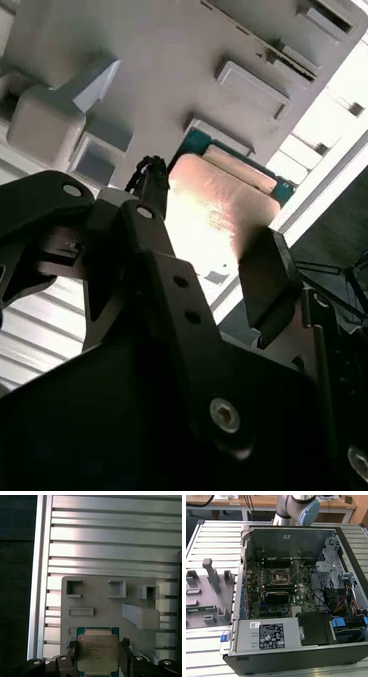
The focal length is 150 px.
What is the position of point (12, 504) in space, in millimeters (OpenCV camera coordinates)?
(-640, -662, 1208)

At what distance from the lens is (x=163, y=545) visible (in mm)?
358

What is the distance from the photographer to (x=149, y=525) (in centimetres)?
36.1

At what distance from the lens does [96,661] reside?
153 millimetres

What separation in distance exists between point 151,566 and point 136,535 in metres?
0.08

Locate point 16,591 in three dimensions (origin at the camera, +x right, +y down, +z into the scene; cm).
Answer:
(-58.8, 4.0, 116.5)

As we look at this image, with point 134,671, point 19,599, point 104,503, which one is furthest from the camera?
point 19,599

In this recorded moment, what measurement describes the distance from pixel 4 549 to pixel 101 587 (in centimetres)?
113.9

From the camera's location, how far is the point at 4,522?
1.20 m

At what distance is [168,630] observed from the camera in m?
0.35

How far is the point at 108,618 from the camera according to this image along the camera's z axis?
0.34 m

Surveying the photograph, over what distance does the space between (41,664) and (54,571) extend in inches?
10.75

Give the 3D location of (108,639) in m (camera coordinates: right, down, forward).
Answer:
(0.018, 0.055, 0.154)

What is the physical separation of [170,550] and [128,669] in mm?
329

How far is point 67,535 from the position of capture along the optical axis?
359mm

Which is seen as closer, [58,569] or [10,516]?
[58,569]

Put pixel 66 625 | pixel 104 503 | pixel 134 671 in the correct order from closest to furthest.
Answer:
pixel 134 671 → pixel 66 625 → pixel 104 503

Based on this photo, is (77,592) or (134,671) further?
(77,592)

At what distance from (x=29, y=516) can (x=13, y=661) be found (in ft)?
3.77

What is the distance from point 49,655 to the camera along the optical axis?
0.34 meters

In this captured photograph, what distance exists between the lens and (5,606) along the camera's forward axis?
1157mm

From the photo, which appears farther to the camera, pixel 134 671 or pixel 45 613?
pixel 45 613

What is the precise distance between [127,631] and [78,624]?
112 millimetres
